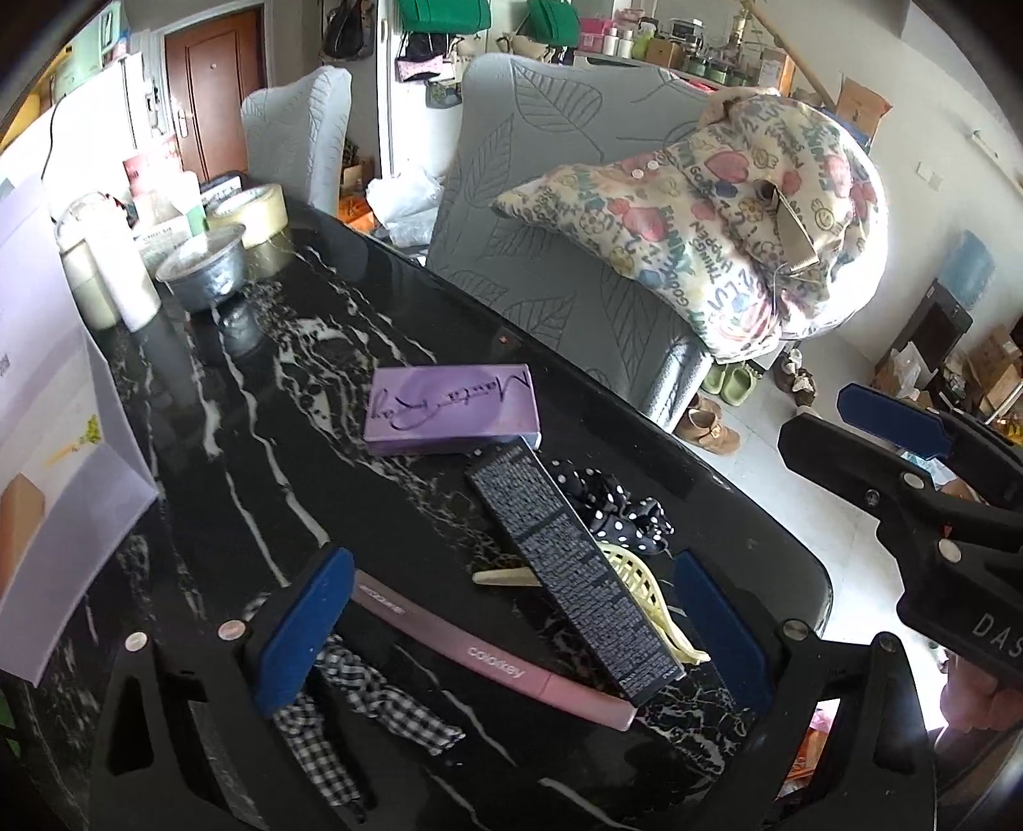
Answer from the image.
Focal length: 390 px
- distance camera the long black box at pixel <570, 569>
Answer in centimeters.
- The z-distance from the camera to the long black box at pixel <570, 569> is 13 centimeters.
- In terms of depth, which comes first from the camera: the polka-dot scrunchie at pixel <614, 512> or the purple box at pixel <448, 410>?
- Of the polka-dot scrunchie at pixel <614, 512> and the purple box at pixel <448, 410>, the lower depth value goes to the polka-dot scrunchie.
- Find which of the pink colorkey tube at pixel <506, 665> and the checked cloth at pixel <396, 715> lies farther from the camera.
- Comparing the pink colorkey tube at pixel <506, 665> with the checked cloth at pixel <396, 715>, the object at greater depth is the pink colorkey tube.
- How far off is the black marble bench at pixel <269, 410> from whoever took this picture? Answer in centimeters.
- The camera is separated from the black marble bench at pixel <269, 410> by 21 centimeters.
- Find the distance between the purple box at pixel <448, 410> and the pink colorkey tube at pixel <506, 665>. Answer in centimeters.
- The purple box at pixel <448, 410> and the pink colorkey tube at pixel <506, 665> are 13 centimeters apart.
